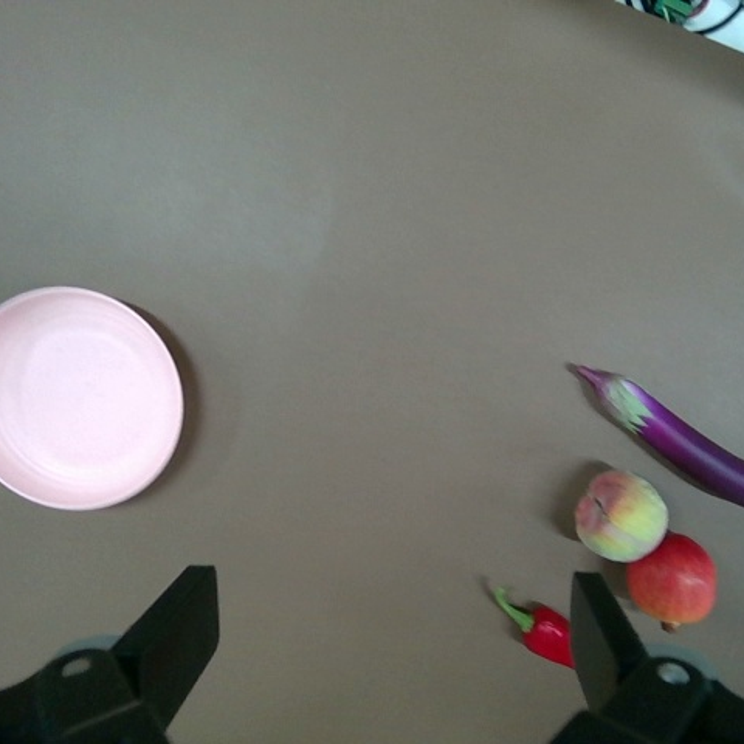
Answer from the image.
Prompt: The gripper needs to line up with the red chili pepper; what side-to-side move does that take?
A: right: 4 inches
B: left: 4 inches
Response: A

Prompt: Would moving the gripper 10 inches in its pointing direction leave it still before the red chili pepper?
A: Yes
B: No
Response: A

Prompt: After going 9 inches forward, am I still short of the yellow-green fruit?
A: No
B: Yes
Response: B

Prompt: Relative to the gripper, is the yellow-green fruit on the left?
A: Yes
B: No
Response: B

